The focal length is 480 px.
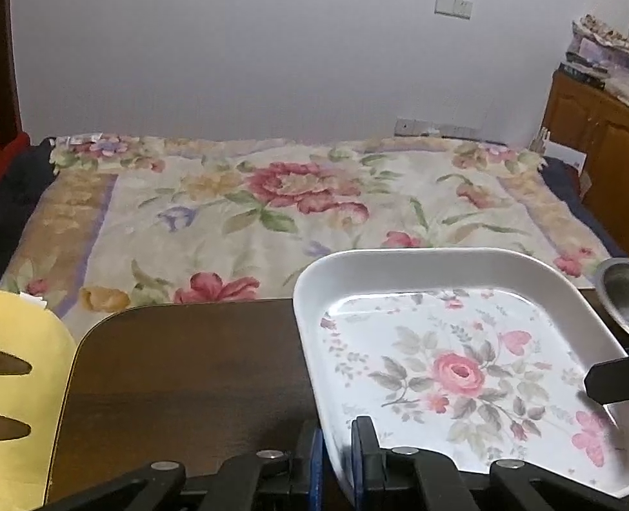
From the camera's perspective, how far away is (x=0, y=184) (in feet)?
2.695

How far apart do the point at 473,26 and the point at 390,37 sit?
36.7 cm

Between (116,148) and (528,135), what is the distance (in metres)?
1.843

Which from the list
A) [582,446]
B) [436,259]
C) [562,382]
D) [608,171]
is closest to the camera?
[582,446]

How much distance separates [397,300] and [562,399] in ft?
0.306

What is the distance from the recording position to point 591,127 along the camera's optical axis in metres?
1.733

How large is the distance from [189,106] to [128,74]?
0.292 meters

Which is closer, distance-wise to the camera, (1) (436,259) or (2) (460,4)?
(1) (436,259)

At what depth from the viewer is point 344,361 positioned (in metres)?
0.198

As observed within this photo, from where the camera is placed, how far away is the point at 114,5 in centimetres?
156.6

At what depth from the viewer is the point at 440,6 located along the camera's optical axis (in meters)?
1.764

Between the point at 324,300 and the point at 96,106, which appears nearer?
the point at 324,300

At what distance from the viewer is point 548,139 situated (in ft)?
6.592

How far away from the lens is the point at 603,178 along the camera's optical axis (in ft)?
5.487

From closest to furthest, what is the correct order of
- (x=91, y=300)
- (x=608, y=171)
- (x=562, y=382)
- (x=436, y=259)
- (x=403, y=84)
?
(x=562, y=382), (x=436, y=259), (x=91, y=300), (x=608, y=171), (x=403, y=84)

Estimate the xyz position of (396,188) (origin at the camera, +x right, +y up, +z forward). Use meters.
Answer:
(0.188, 0.157, 1.107)

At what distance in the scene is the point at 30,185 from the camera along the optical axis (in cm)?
88.1

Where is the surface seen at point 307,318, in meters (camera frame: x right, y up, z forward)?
(-0.003, -0.027, 0.208)

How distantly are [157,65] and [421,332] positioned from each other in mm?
1843

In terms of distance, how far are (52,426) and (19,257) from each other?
45.1 cm

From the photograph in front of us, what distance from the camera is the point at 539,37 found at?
185.3 cm

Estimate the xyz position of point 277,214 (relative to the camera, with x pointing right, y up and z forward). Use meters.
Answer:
(-0.073, 0.081, 0.947)

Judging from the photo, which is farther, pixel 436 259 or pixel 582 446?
pixel 436 259
